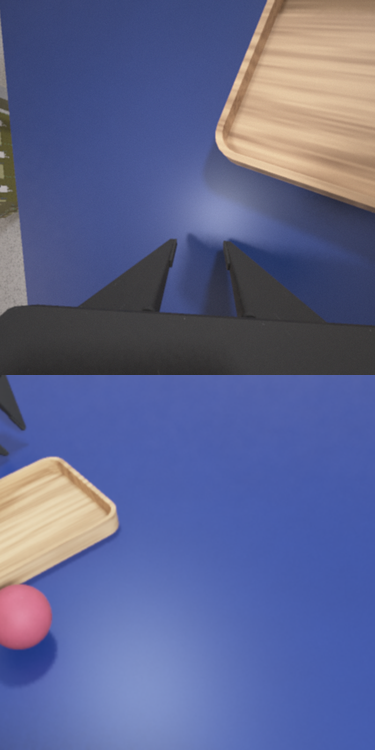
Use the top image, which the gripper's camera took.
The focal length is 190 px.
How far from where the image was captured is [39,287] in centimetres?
22.1

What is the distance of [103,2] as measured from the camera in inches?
8.45

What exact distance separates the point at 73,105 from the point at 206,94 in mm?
165

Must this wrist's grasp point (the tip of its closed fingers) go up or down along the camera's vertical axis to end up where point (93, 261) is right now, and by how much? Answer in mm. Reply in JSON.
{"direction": "down", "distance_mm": 35}

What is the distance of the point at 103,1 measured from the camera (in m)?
0.215

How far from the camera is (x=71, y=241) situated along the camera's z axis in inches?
8.09

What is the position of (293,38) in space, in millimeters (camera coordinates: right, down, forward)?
(74, -104, 127)

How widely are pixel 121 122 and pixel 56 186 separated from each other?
11.5cm

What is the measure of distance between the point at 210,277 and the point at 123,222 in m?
0.094

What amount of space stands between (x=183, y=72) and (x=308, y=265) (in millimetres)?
179

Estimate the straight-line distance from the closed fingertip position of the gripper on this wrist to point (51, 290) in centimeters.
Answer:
19.5

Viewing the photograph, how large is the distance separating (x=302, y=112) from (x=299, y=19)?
0.221 ft

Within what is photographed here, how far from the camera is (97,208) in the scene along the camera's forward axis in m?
0.193

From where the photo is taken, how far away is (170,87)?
16.9cm

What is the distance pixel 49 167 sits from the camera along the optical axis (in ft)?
0.758

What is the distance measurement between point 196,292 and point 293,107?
15.2 centimetres

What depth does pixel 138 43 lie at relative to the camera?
18.9 centimetres

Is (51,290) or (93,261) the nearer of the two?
(93,261)

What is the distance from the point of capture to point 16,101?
0.273 metres

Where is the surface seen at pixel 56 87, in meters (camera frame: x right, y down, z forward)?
(-0.164, -0.126, 0.238)

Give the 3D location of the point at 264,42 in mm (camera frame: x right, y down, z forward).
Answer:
(55, -104, 132)

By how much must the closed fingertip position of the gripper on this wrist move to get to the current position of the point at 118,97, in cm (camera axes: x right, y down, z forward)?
(-7.9, -13.2, 6.0)
